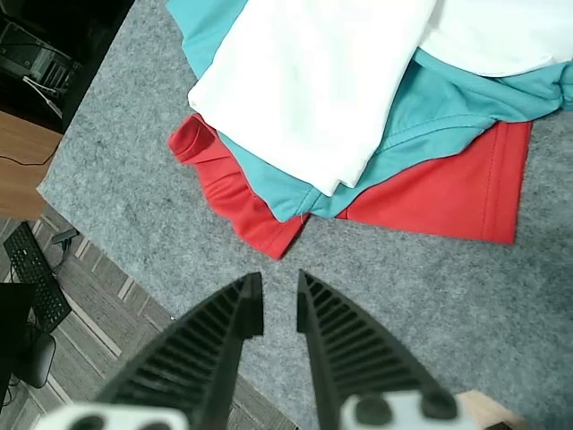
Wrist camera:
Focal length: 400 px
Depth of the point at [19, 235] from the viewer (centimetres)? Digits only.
138.3
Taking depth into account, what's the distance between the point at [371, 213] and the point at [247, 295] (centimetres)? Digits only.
17.8
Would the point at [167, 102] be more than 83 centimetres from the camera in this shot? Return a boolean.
false
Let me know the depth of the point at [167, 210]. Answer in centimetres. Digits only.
35.7
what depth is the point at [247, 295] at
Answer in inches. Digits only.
4.7
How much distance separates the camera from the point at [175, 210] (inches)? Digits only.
13.9
